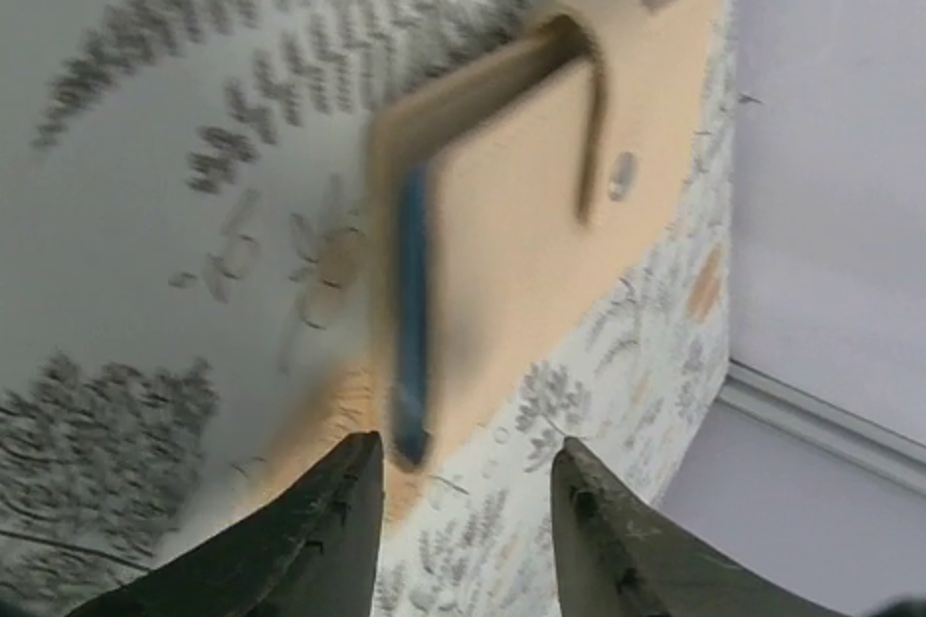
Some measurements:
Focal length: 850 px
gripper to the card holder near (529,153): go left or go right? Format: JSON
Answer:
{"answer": "right"}
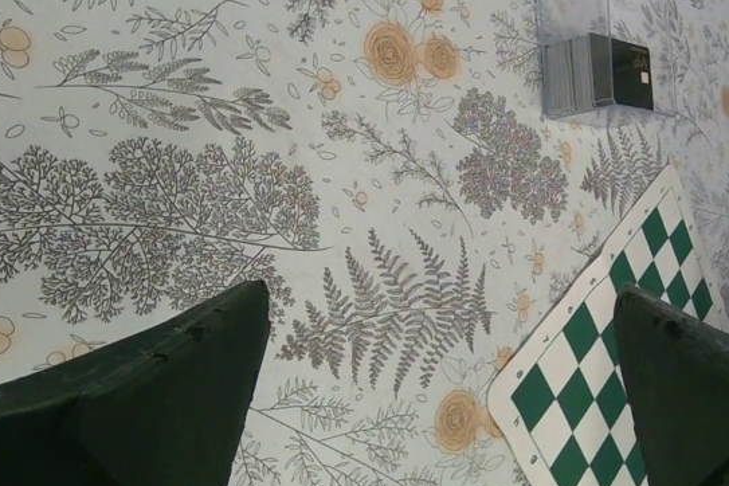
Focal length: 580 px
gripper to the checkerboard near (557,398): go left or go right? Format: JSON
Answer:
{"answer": "right"}
